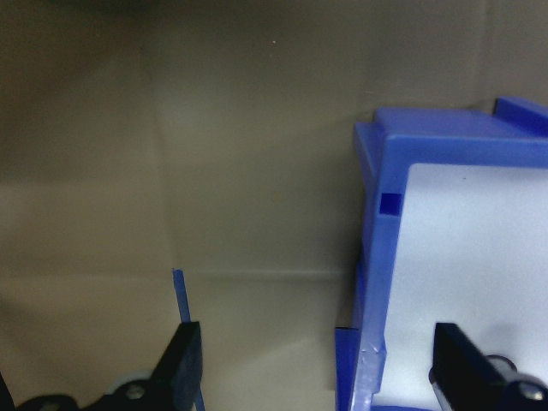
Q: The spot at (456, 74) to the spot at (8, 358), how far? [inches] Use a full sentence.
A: The spot at (8, 358) lies at a distance from the spot at (456, 74) of about 19.9 in.
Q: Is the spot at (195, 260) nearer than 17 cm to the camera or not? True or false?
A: False.
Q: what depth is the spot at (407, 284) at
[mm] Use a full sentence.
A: The range from the camera to the spot at (407, 284) is 322 mm.
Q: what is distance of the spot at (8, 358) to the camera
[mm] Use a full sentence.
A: The spot at (8, 358) has a depth from the camera of 421 mm.
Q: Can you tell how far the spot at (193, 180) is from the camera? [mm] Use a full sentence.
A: Relative to the camera, the spot at (193, 180) sits at a depth of 321 mm.
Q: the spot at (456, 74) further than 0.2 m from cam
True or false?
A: True.
